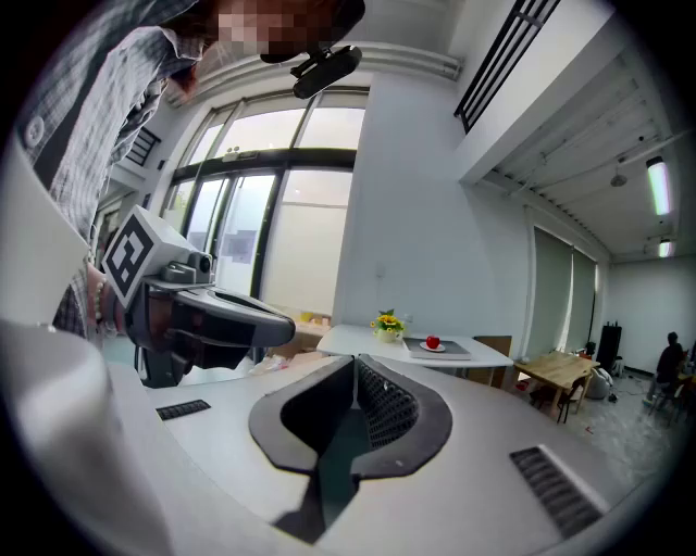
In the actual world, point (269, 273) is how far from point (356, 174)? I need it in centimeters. 144.2cm
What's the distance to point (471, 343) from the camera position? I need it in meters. 1.030m
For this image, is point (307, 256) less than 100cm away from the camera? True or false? False
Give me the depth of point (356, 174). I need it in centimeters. 147.8cm
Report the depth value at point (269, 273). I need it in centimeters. 179.7cm
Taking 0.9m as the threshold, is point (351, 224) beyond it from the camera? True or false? True
